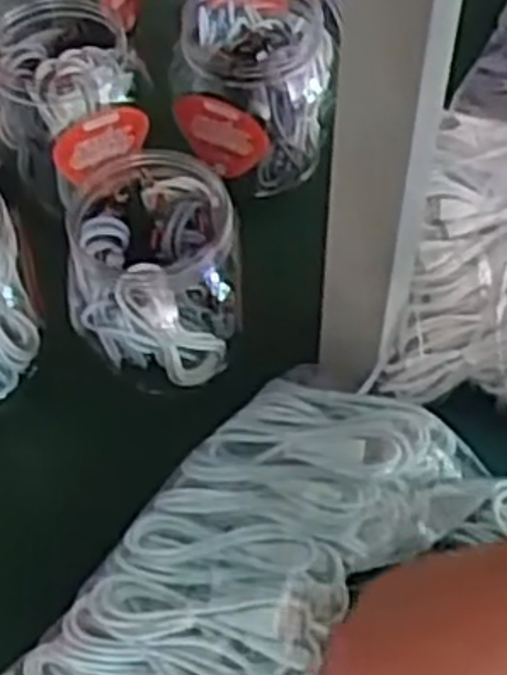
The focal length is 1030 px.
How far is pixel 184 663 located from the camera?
52.1cm

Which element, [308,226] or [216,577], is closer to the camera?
[216,577]

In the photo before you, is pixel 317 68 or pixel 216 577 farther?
pixel 317 68

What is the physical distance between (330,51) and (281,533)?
0.329 meters

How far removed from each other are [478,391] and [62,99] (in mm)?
321

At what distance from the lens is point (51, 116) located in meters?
0.658

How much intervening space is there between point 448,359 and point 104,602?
25.1 cm

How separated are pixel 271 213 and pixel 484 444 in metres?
0.288

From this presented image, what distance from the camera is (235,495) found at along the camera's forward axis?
57.5cm

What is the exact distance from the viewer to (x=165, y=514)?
0.579m

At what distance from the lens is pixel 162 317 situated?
58.1cm

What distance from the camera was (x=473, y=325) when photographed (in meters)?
0.640

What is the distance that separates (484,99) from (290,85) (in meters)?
0.198

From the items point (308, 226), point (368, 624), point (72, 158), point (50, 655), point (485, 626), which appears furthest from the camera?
point (308, 226)

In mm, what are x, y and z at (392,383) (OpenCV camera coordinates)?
(85, 28, 637)

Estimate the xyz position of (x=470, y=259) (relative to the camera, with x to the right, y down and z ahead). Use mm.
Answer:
(137, -50, 657)

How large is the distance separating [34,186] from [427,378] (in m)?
0.327

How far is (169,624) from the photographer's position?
20.89 inches

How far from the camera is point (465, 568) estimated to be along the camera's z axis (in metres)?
0.426

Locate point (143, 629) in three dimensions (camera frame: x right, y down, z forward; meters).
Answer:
(-0.057, 0.150, 0.533)

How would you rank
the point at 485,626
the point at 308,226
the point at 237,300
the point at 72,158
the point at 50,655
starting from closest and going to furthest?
the point at 485,626, the point at 50,655, the point at 237,300, the point at 72,158, the point at 308,226

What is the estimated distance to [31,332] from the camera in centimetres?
64.1

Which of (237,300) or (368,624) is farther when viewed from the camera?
(237,300)
